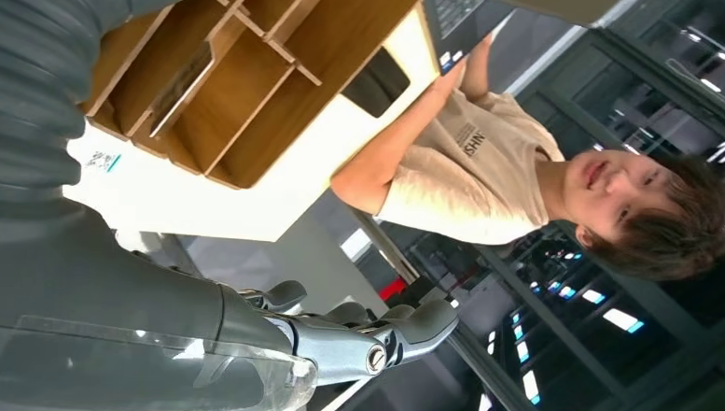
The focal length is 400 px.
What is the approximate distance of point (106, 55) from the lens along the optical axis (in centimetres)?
22.0

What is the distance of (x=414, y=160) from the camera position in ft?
2.379

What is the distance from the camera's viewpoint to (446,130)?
2.580 feet

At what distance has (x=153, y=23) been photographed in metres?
0.209

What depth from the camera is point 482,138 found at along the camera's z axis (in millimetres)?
781

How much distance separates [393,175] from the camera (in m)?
0.672

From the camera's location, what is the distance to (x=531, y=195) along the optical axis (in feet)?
2.416

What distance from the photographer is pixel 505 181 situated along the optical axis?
74.4 cm

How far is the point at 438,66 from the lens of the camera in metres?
0.623
